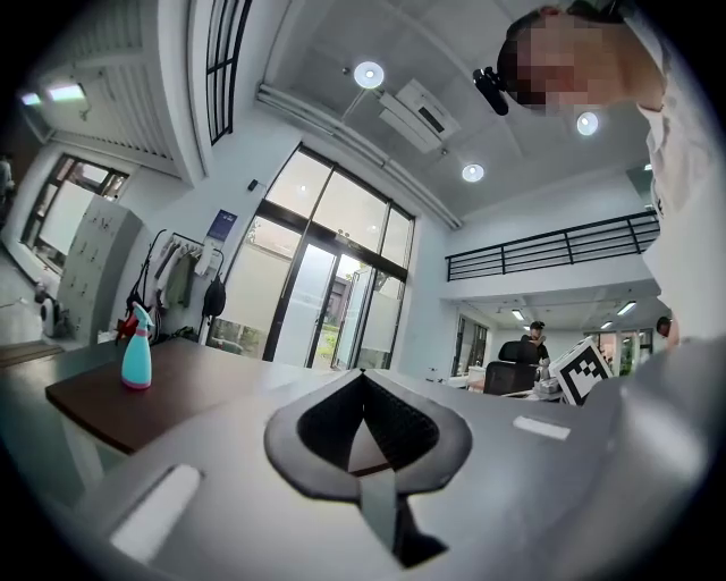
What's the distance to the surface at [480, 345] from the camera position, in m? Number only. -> 6.044
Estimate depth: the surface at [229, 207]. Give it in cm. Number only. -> 200.6
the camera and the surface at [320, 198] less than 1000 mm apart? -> no
